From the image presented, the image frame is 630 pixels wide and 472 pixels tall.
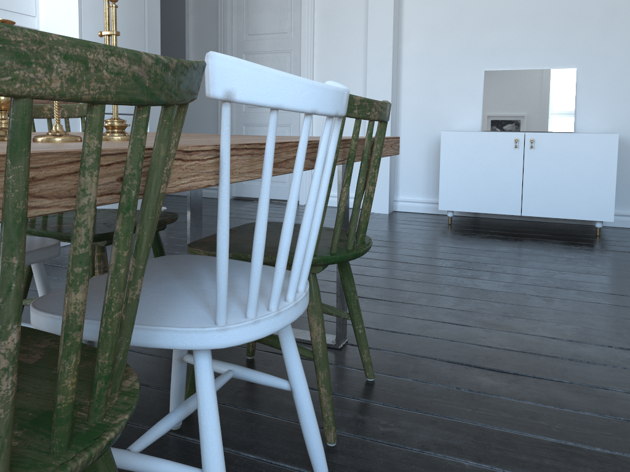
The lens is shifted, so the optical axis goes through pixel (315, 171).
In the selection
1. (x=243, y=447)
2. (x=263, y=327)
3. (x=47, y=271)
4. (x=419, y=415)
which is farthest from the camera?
(x=47, y=271)

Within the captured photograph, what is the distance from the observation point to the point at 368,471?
1.18 metres

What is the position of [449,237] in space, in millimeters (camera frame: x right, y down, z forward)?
(930, 457, 3748)

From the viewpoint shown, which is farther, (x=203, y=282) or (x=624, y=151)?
(x=624, y=151)

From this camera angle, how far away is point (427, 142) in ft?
15.6

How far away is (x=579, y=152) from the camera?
380 centimetres

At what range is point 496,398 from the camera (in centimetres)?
151

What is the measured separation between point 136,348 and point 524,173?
3.07 metres

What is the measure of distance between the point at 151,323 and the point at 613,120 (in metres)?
4.28

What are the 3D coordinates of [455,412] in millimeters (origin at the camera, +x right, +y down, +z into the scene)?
(371, 637, 1428)

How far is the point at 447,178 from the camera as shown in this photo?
416 cm

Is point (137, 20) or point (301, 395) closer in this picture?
point (301, 395)

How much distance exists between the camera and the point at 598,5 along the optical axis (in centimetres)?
419

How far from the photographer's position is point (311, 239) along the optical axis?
982mm

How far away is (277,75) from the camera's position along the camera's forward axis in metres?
0.76

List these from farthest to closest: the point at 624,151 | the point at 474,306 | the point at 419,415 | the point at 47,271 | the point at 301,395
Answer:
the point at 624,151 → the point at 47,271 → the point at 474,306 → the point at 419,415 → the point at 301,395

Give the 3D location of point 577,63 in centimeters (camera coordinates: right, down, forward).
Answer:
(207, -85, 427)

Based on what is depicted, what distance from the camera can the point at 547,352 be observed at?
182 cm

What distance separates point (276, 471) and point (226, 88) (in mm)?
886

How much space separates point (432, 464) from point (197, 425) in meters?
0.57

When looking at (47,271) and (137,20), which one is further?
(137,20)

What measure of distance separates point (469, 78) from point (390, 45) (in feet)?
2.37

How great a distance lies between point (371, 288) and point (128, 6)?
2.48 meters
